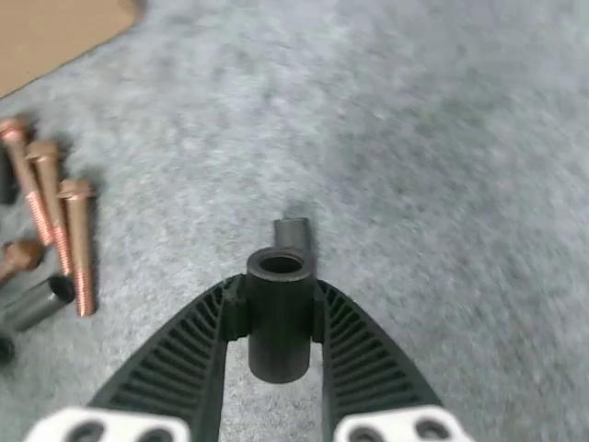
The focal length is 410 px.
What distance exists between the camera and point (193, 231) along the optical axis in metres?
0.222

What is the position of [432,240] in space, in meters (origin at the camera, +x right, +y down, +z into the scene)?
(0.062, 0.009, 0.200)

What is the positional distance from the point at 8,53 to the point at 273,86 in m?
0.131

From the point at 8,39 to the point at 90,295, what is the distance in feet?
0.433

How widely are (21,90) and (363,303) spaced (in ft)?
0.756

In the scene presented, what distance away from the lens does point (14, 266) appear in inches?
8.94

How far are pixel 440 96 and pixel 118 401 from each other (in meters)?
0.185

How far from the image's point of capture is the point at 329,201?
21.0cm

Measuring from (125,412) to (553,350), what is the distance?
0.611ft

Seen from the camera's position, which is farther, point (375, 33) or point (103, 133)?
point (103, 133)

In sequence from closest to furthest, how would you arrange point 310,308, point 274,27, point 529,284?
point 310,308 → point 529,284 → point 274,27

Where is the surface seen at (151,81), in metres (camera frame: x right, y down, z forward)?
(-0.083, -0.077, 0.229)

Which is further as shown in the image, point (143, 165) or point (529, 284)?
point (143, 165)

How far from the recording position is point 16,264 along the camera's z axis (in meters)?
0.224

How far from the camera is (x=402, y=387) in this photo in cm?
8.7

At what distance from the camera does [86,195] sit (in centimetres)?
22.1

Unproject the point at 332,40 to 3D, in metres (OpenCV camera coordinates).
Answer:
(0.015, -0.091, 0.211)

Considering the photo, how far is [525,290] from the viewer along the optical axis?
192 mm

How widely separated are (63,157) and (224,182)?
9.5 centimetres

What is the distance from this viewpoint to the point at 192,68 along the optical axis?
22.5 centimetres

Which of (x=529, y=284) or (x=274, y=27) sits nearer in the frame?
(x=529, y=284)

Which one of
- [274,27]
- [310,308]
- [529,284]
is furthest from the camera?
[274,27]

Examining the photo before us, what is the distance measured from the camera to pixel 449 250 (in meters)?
0.199
